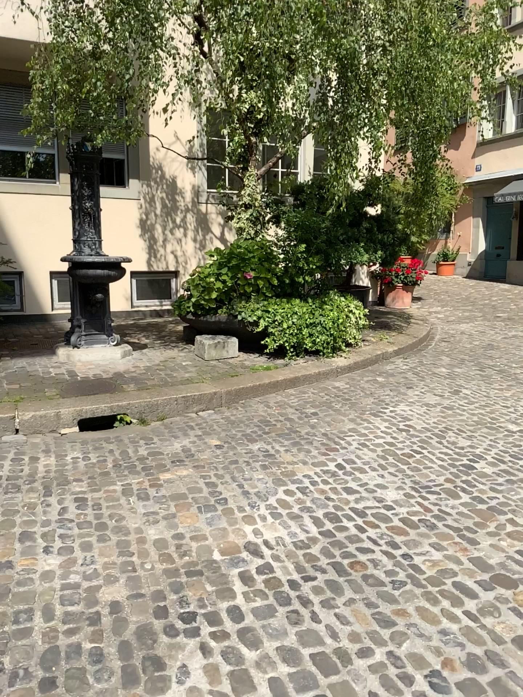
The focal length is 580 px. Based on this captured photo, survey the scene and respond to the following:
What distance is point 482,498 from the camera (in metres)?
3.13

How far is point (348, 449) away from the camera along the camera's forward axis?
383cm

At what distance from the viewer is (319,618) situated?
2.13 m

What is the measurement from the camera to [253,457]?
3.65 metres

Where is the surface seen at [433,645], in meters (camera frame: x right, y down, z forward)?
(0.59, 1.03, 2.00)

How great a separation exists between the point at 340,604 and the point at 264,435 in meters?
1.94

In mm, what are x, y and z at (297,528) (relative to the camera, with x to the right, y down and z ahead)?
(163, 865, 2770)

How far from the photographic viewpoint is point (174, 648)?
6.42ft

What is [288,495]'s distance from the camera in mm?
3115

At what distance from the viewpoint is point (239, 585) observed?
7.59 feet

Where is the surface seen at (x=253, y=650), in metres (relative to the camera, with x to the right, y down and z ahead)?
(-0.03, 1.02, 1.96)

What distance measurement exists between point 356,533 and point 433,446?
1.39 metres

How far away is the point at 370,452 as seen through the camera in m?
3.78

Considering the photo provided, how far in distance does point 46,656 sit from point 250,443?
7.02ft

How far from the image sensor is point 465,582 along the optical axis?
236 cm
